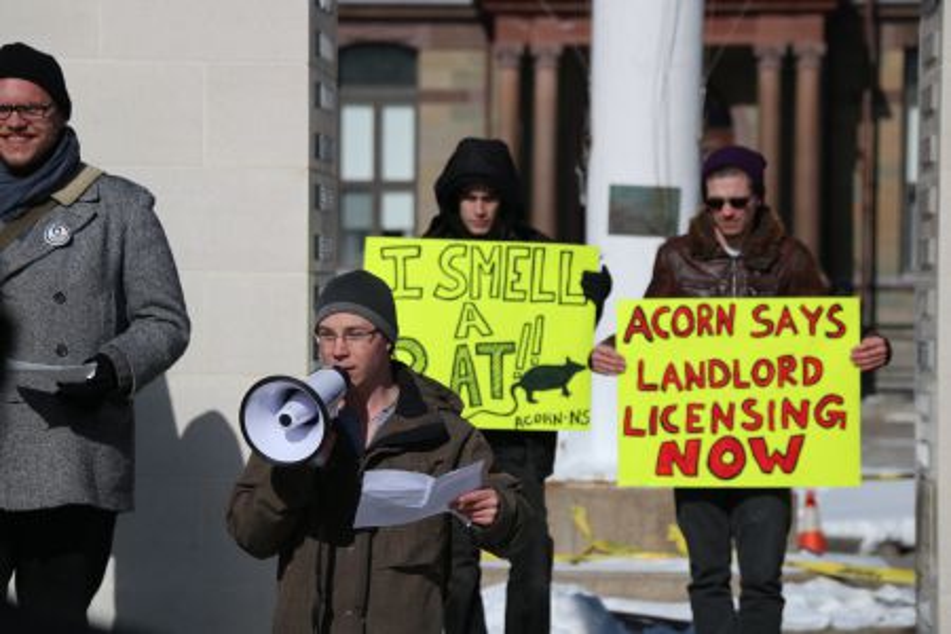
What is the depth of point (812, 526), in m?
23.500
